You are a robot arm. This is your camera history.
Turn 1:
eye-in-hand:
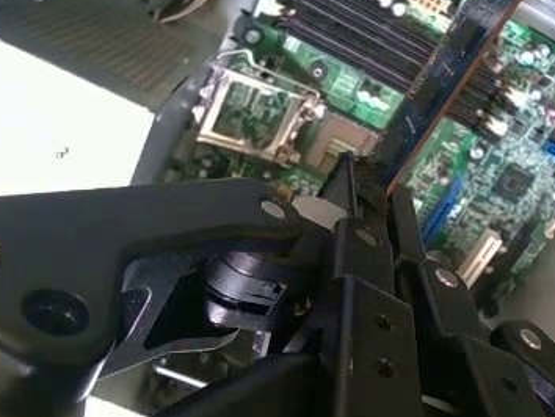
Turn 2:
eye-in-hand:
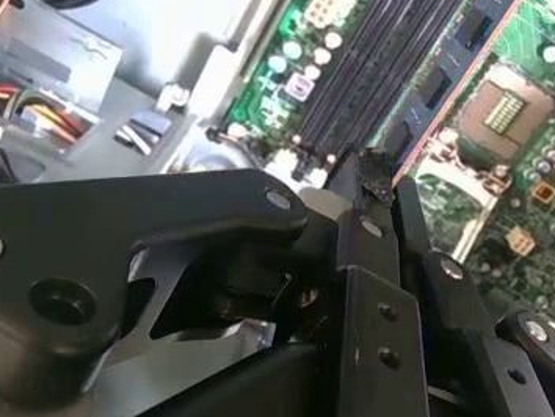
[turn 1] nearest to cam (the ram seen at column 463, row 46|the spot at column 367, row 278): the spot at column 367, row 278
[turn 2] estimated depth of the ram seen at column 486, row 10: 6 inches
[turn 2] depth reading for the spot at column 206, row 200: 4 inches
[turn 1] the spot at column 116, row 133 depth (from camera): 10 inches
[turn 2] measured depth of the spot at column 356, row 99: 12 inches
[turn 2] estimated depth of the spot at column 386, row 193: 6 inches
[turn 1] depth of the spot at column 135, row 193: 4 inches
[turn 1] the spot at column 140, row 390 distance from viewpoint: 12 inches
